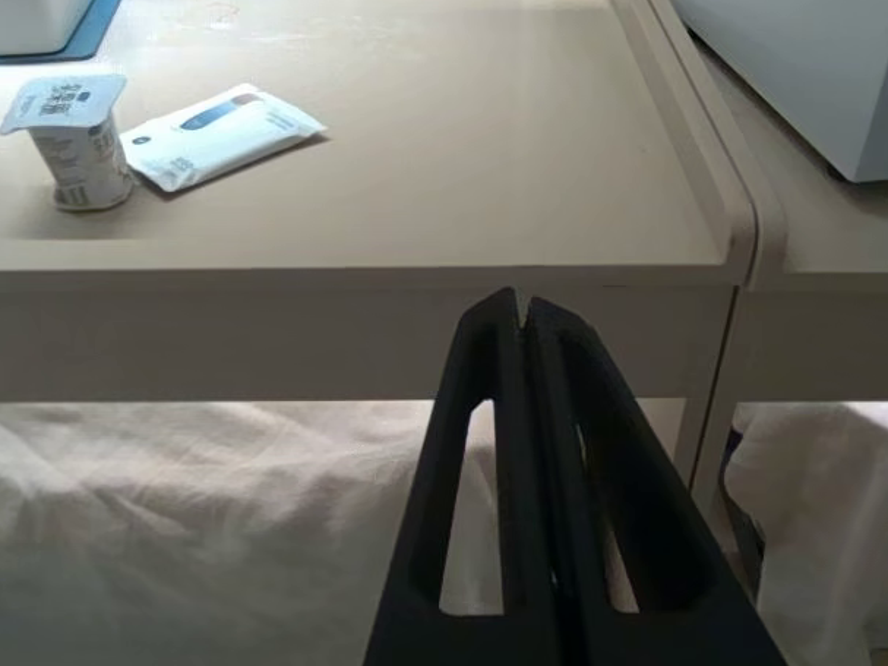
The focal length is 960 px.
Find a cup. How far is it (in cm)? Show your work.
Position in the image: (69, 139)
Edge pixels: (59, 75), (71, 211)
Size in the image = √((71 - 59)² + (211 - 75)²) = 137 px
Actual size ≈ 7.7 cm
Depth = focal length · actual size / size in the image = 960 · 7.7 / 137 = 54.0 cm
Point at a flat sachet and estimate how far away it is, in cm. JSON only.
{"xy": [220, 135], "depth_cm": 62.2}
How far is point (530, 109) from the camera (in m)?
0.667
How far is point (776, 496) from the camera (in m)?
0.891
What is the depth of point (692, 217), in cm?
55.0
